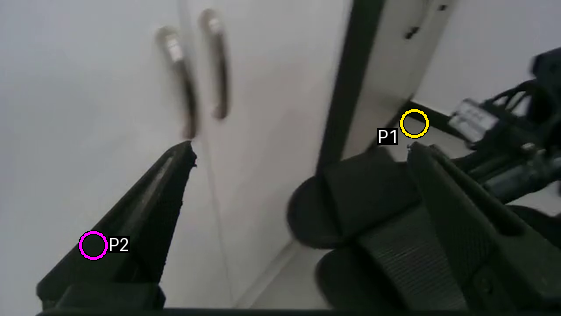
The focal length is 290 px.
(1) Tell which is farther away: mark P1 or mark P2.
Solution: mark P1
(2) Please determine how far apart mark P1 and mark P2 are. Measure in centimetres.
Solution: 126.0
